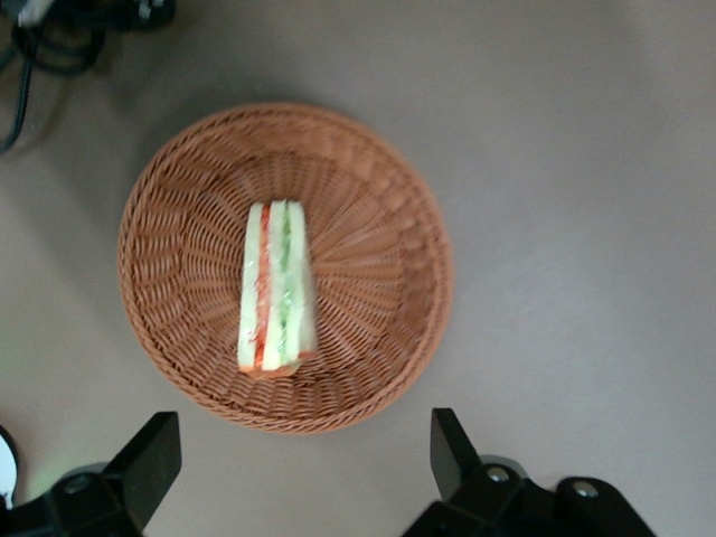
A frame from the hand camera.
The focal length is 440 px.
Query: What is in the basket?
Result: A wrapped sandwich.
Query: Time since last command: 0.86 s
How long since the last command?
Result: 0.86 s
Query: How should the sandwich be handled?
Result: Grip gently, avoid squashing it.
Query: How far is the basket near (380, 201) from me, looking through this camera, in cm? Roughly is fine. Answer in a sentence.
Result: The image puts the basket near (380, 201) at a depth of 40 centimetres.
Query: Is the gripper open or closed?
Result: The gripper is open.
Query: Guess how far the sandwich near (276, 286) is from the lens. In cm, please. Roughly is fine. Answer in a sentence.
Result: Along the camera's viewing axis, the sandwich near (276, 286) is 36 centimetres out.
